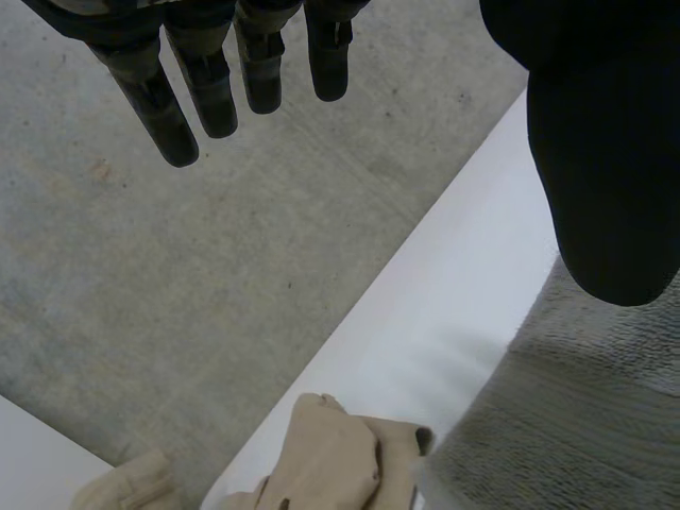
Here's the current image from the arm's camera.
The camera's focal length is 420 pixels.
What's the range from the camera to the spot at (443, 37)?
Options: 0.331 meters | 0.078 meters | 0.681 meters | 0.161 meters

0.681 meters

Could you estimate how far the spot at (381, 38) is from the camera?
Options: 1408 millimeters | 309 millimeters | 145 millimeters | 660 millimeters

660 millimeters

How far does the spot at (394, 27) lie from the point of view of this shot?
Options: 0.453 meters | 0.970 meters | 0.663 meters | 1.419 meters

0.663 meters

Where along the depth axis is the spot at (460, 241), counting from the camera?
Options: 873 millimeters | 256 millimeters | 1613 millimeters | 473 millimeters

473 millimeters

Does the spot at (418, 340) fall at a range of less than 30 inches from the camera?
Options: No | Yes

Yes

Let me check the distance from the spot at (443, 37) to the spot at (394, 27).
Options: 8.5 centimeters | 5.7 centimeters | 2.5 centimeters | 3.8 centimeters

8.5 centimeters

